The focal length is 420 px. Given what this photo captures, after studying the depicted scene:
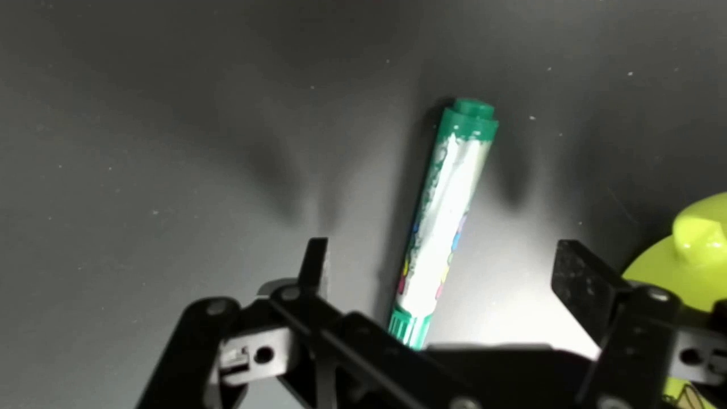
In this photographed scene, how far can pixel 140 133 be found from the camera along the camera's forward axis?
0.154 meters

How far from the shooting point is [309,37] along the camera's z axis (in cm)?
14.4

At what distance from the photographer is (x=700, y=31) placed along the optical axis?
14.8 centimetres

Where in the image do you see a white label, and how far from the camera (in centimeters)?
(443, 216), 15.4 centimeters

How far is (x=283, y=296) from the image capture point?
11.3cm

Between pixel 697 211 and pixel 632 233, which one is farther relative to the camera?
pixel 632 233

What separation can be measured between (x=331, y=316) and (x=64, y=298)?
14.5 centimetres

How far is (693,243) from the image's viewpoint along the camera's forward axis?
0.511 ft

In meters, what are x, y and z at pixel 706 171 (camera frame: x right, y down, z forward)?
(0.138, -0.014, 0.169)

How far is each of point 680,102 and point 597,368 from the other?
0.428ft

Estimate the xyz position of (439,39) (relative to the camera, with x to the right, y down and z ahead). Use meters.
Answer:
(0.026, -0.058, 0.146)

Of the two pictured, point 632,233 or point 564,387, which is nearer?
point 564,387

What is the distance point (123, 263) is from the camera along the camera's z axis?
0.572 ft

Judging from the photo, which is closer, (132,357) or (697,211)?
(697,211)

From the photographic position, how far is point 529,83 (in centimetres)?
15.3

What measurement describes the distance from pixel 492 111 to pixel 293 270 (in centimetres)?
10.3

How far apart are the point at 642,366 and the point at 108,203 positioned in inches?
7.04

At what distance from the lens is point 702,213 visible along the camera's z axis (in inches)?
5.72
